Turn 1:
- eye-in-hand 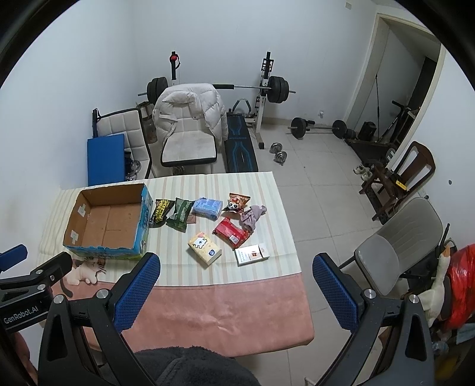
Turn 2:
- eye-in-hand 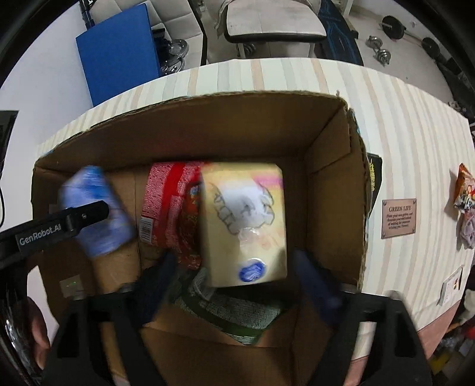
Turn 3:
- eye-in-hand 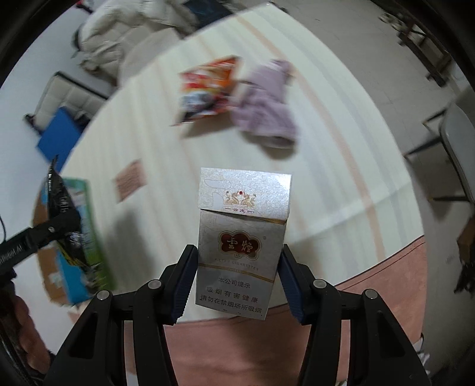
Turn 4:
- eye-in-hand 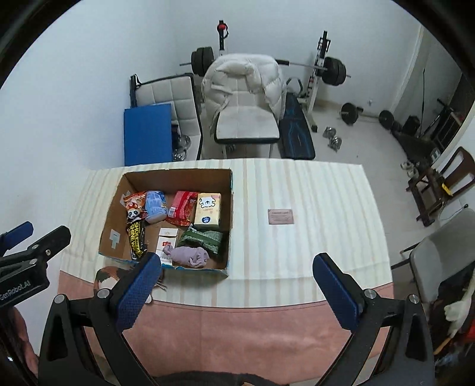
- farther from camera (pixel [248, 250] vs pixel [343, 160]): pixel [343, 160]
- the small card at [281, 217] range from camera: 20.7 inches
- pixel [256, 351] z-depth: 13.5 inches
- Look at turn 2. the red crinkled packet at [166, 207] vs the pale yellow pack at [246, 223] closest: the pale yellow pack
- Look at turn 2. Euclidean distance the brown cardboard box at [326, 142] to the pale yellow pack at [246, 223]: 3.3 inches
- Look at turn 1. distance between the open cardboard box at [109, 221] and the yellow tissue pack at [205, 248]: 17.2 inches
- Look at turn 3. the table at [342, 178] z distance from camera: 7.3 inches
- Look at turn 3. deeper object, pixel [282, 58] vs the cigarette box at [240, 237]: pixel [282, 58]
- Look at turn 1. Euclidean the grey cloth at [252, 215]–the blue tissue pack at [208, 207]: 6.5 inches
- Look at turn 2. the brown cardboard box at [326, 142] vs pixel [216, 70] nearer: the brown cardboard box at [326, 142]
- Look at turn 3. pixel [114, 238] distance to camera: 11.2 inches
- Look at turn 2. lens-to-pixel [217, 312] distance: 5.7 inches
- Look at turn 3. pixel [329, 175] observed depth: 7.5 inches
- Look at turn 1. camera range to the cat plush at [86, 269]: 19.5 inches
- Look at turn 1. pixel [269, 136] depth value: 89.4 inches
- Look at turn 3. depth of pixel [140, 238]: 10.5 inches
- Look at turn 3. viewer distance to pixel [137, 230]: 10.5 inches
